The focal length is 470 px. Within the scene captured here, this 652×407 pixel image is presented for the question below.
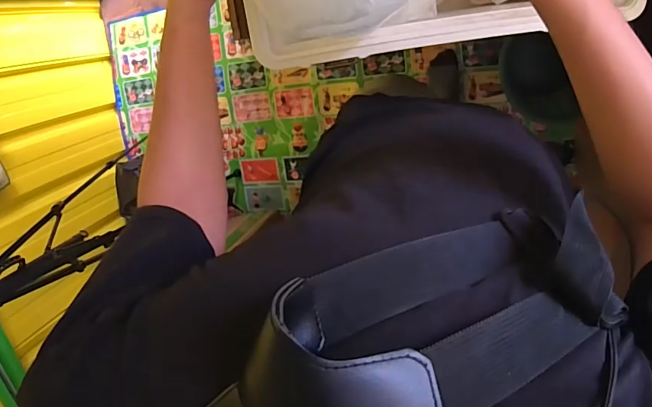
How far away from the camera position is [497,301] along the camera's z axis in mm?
222

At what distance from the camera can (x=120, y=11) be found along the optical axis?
4.778 feet

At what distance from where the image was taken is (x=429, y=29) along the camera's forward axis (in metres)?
0.506

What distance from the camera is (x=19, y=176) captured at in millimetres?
1088

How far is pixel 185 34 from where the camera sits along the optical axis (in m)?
0.392

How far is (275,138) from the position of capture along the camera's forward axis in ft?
4.711

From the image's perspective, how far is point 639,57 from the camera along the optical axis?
0.779ft

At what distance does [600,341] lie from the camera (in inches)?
7.97

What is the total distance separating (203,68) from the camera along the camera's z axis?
41.0cm
